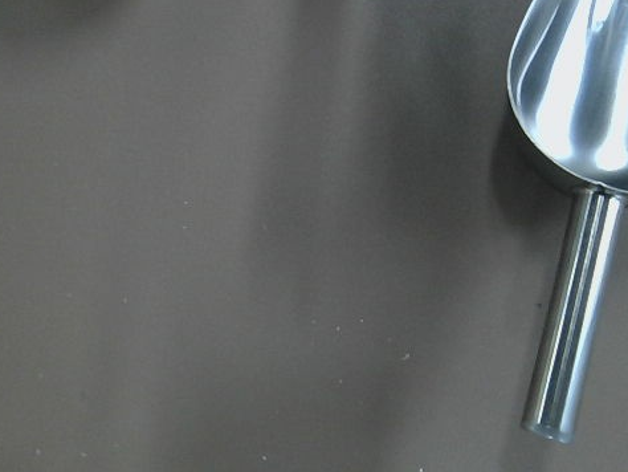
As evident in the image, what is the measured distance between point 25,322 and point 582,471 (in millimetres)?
266

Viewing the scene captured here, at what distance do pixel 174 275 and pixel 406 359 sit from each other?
0.116 metres

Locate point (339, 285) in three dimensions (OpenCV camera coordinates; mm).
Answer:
(12, 23, 286)

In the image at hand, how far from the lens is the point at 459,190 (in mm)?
283

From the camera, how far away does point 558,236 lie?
10.82 inches

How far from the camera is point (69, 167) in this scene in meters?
0.308

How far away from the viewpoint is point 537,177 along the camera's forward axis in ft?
0.913

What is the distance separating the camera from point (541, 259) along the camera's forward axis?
0.275 metres

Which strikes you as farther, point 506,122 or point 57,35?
point 57,35

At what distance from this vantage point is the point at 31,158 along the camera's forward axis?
0.311m

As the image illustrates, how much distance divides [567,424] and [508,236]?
9.2 centimetres

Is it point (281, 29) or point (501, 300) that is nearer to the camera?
point (501, 300)

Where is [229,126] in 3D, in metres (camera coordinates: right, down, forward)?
(-0.041, -0.053, 0.300)

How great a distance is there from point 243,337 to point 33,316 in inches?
4.07

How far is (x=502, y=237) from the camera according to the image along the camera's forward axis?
27.8 cm

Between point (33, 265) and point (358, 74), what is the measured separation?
7.22 inches

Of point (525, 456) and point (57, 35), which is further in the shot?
point (57, 35)

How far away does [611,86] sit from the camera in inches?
10.14

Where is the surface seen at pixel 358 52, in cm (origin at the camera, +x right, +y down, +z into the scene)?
(2.2, -8.9, 29.5)

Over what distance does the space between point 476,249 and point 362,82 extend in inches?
3.80

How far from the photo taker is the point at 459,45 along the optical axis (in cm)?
28.9
